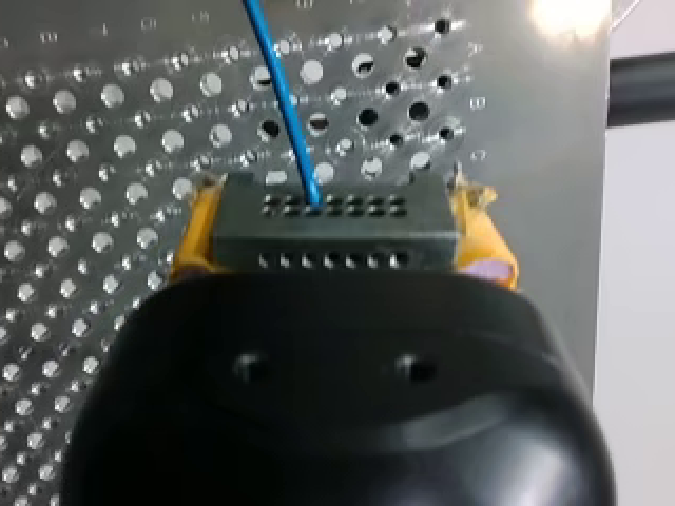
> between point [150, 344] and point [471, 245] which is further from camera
point [471, 245]
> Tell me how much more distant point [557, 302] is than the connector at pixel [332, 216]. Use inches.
6.1 inches
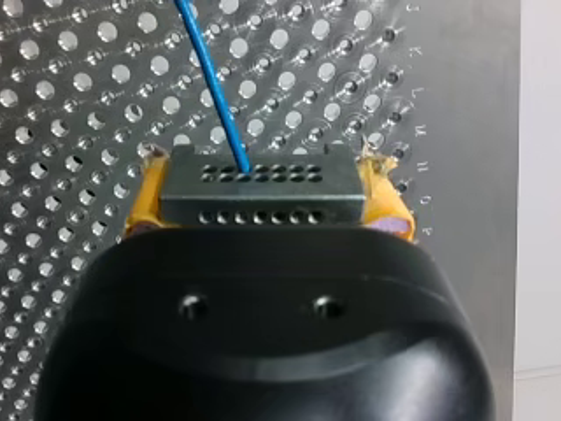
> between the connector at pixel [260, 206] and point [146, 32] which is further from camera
point [146, 32]
